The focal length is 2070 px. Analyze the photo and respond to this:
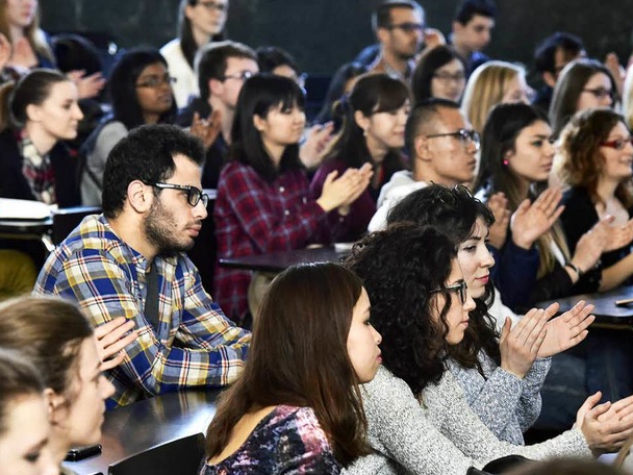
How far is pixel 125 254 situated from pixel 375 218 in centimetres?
181

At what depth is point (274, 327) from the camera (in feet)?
11.9

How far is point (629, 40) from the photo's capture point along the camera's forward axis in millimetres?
16517

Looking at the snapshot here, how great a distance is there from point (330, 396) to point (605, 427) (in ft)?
2.87

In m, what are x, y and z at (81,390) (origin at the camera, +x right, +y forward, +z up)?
(-0.36, 3.19, -0.24)

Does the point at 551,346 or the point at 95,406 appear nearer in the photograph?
the point at 95,406

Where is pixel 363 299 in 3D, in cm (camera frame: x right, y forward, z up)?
(9, 376, -11)

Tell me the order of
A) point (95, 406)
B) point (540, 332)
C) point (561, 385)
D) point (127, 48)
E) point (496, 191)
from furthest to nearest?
1. point (127, 48)
2. point (496, 191)
3. point (561, 385)
4. point (540, 332)
5. point (95, 406)

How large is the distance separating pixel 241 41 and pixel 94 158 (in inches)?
286

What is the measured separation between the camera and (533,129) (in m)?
8.21

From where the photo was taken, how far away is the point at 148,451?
3.74 meters

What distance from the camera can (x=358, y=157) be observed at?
29.9 feet

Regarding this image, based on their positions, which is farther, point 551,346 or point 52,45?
point 52,45

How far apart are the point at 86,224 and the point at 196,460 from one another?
1.12 metres

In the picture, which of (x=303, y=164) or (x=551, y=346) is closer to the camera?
(x=551, y=346)

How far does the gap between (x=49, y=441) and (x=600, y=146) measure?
5780 mm

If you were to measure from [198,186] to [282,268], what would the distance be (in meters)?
1.73

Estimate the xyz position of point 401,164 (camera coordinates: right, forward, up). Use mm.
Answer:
(381, 9284, 329)

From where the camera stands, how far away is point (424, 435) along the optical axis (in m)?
4.02

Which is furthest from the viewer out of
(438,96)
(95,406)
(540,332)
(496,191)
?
(438,96)

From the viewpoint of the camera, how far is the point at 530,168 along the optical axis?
8.08m

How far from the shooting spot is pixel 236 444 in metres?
3.48

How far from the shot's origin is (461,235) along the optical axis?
5176 mm
